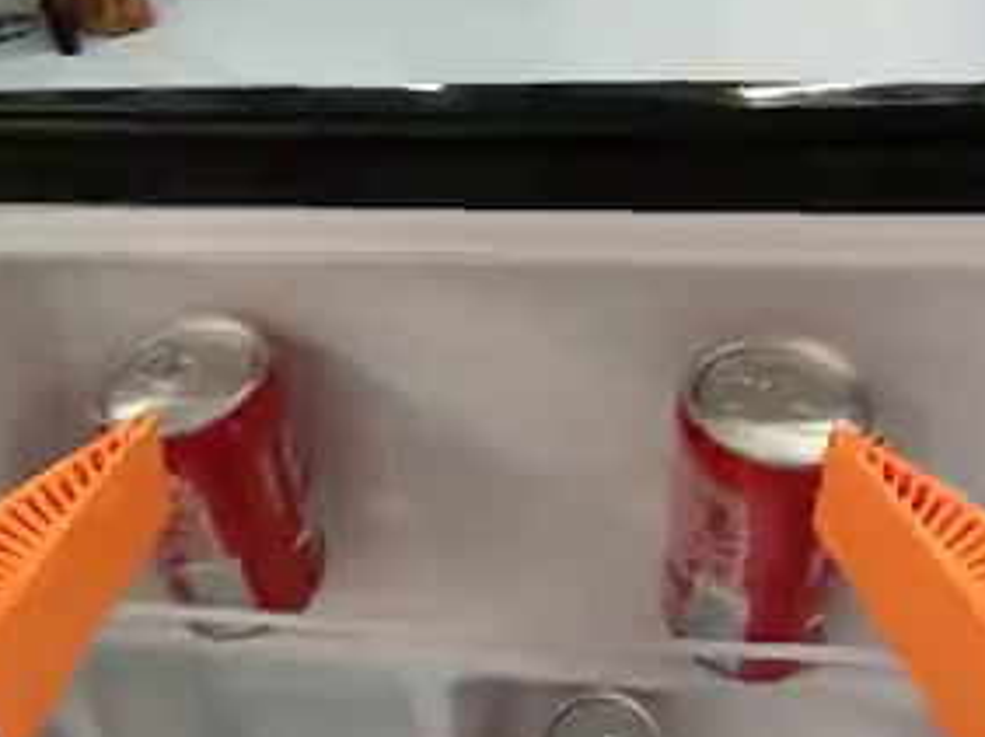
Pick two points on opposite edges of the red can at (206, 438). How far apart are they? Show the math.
Physical size ≈ 10.1 cm
Opposite edges: (166, 331), (270, 609)
Size in the image = √((270 − 166)² + (609 − 331)²) = 297 px
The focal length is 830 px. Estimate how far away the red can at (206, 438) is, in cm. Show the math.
Depth = focal length × physical size ÷ size in the image = 830 × 10.1 ÷ 297 = 28.2 cm
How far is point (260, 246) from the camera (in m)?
0.242
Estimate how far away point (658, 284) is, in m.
0.242
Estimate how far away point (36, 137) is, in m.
0.242
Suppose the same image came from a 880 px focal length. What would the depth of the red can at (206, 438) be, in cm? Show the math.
Depth = focal length × physical size ÷ size in the image = 880 × 10.1 ÷ 297 = 29.9 cm
